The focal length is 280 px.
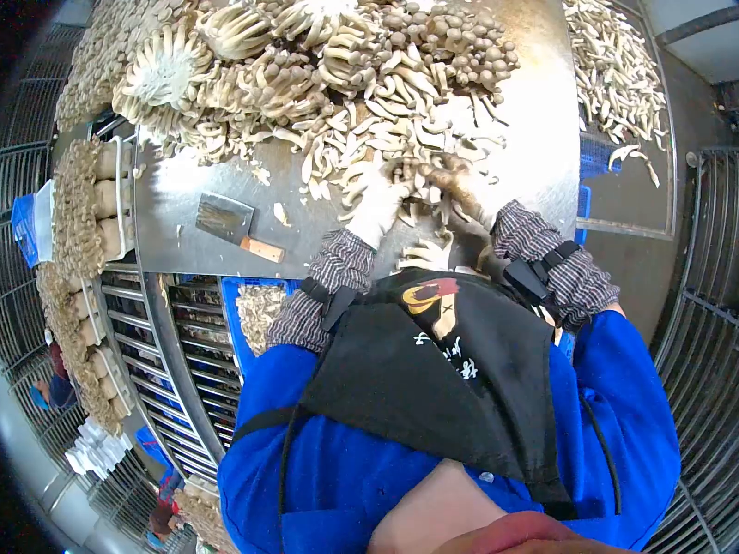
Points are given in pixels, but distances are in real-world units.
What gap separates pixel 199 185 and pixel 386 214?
21.41 inches

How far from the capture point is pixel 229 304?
1308 millimetres

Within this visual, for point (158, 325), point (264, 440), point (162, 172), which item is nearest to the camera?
point (264, 440)

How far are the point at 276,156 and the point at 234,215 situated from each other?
0.571 ft

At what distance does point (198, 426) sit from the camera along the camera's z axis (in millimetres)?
984

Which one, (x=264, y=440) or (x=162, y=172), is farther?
(x=162, y=172)

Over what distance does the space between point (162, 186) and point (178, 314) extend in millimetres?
1083

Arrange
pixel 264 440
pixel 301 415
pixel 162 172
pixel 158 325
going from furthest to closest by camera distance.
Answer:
1. pixel 158 325
2. pixel 162 172
3. pixel 301 415
4. pixel 264 440

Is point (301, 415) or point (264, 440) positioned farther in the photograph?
point (301, 415)

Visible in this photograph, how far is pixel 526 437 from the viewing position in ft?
0.541

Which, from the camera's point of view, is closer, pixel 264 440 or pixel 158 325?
pixel 264 440

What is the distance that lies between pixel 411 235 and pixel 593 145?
0.635m

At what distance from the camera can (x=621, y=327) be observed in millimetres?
236

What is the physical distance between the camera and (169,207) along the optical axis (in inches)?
26.17

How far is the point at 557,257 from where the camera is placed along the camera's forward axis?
1.078 ft

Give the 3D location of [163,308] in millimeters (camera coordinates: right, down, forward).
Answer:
(-821, 122, 892)

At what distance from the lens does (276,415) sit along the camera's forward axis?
0.829 feet

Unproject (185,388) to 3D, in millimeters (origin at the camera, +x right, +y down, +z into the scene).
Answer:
(-800, 467, 953)

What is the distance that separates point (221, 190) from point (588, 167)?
103.4 centimetres

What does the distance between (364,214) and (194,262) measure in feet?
1.856

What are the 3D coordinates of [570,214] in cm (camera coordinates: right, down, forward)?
(45.4, -14.5, 51.5)

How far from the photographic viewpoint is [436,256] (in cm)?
54.6

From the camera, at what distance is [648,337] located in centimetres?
126.7
